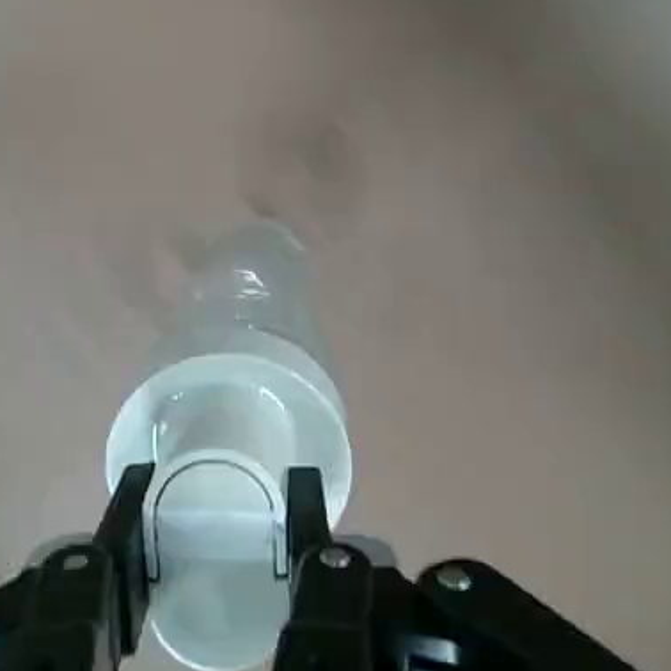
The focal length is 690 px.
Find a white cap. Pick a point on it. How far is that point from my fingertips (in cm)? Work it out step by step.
Where the fingertips would meet: pixel (227, 494), depth ≈ 15.6 cm
White cap: pixel (245, 410), depth ≈ 15.8 cm
Ahead = object depth − fingertip depth = 15.8 − 15.6 = 0.2 cm
Right of the fingertips ≈ 0.4 cm
Down from the fingertips ≈ -1.8 cm
Straight-line distance = √(ahead² + right² + down²) = √(0.2² + 0.4² + (-1.8)²) = 1.9 cm
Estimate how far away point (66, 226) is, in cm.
45.3
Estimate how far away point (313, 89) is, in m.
0.43
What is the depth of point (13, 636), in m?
0.09
